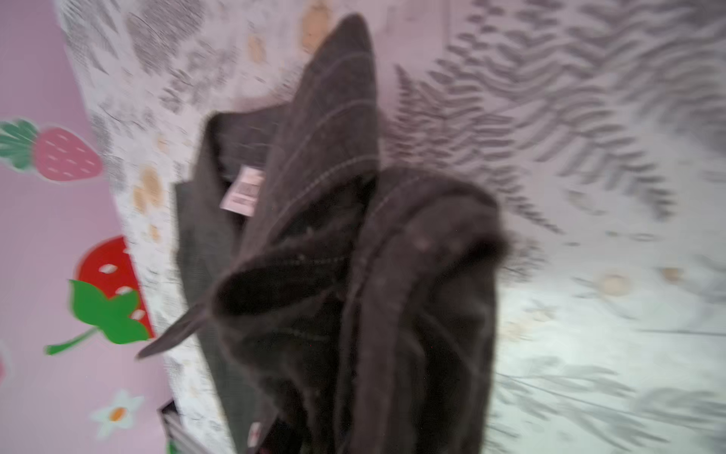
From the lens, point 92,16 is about 23cm away.
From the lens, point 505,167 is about 10cm away.
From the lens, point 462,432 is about 7cm away.
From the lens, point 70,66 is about 28cm away.
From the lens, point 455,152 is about 11cm away.
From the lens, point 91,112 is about 28cm away.
